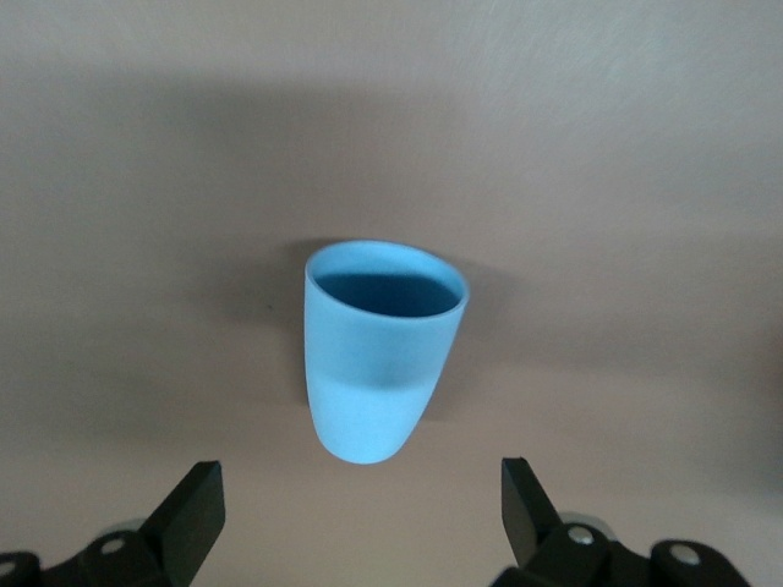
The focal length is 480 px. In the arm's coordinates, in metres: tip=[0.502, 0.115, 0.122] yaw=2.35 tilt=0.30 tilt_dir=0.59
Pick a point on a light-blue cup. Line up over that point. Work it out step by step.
Light-blue cup: pixel (384, 302)
Going straight down, the gripper lands at: (377, 372)
Error right in the picture ≈ 0.000 m
Error up in the picture ≈ 0.008 m
Picture right, in the arm's axes = (cos(yaw), sin(yaw)) = (cos(2.35), sin(2.35)) = (-0.703, 0.711)
Picture up, in the arm's axes = (-sin(yaw), cos(yaw)) = (-0.711, -0.703)
Move = error right · picture right + error up · picture up = 0.000 · (-0.703, 0.711) + 0.008 · (-0.711, -0.703) = (-0.006, -0.006) m
New position = tip + move = (0.502, 0.115) + (-0.006, -0.006) = (0.496, 0.109) m
Length of the move = √((-0.006)² + (-0.006)²) = 0.008 m
Lined up already (within 0.02 m)? 0.008 < 0.02, so yes
